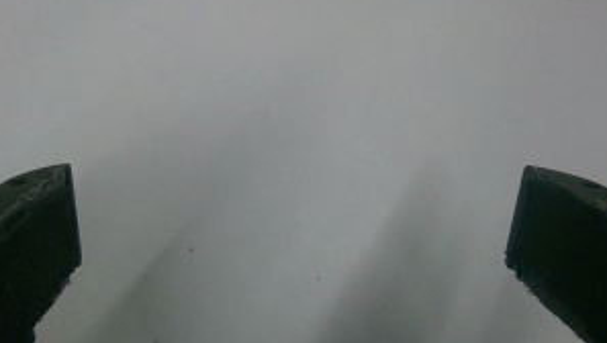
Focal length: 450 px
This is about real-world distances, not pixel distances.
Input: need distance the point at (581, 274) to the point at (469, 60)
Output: Roughly 111mm.
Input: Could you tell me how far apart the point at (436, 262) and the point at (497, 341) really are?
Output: Around 24mm, point to point.
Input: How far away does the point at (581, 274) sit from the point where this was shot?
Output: I'd say 80mm.
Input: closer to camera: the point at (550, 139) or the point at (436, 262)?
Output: The point at (436, 262) is in front.
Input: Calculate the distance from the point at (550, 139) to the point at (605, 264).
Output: They're about 95mm apart.
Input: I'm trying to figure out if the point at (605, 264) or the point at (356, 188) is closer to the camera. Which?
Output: The point at (605, 264) is closest.
